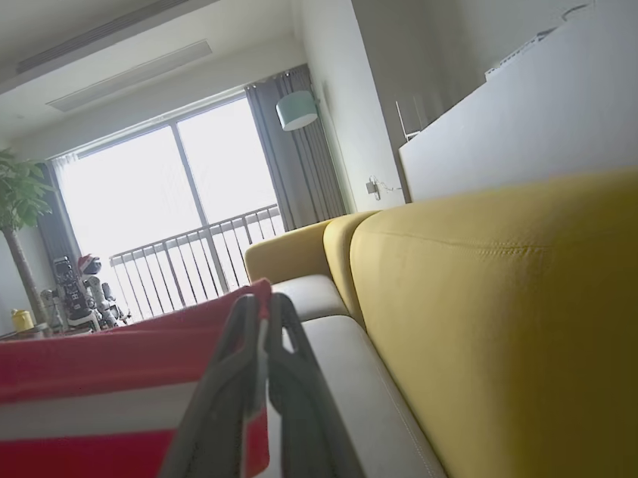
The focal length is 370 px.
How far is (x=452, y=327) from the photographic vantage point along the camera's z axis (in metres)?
0.46

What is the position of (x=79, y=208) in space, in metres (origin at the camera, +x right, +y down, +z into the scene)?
(-2.613, -0.354, 3.767)

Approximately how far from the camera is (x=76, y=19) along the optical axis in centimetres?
251.2

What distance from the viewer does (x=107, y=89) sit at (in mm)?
3323

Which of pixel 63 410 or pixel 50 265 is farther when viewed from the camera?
pixel 50 265

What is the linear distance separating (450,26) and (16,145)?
4112mm

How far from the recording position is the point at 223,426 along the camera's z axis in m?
0.06

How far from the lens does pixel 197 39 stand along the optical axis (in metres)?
3.16

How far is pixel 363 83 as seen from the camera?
6.011 ft

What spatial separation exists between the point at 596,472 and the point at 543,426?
51mm

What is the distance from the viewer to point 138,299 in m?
3.81

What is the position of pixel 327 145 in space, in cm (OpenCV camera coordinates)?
(6.5, -87.7, 367.4)

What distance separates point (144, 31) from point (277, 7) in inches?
43.10

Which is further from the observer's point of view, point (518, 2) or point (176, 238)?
point (176, 238)

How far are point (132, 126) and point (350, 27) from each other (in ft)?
8.84

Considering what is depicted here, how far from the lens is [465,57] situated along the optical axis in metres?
1.49

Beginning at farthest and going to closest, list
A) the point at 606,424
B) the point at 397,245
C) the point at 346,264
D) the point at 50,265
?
the point at 50,265, the point at 346,264, the point at 397,245, the point at 606,424

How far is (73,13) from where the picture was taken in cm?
244.5

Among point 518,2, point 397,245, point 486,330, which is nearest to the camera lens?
point 486,330

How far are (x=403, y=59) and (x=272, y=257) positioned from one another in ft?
5.05

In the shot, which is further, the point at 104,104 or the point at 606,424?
the point at 104,104

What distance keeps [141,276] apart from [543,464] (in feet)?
13.37

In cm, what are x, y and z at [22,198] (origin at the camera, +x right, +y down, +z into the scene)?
(-241.6, -35.1, 273.5)
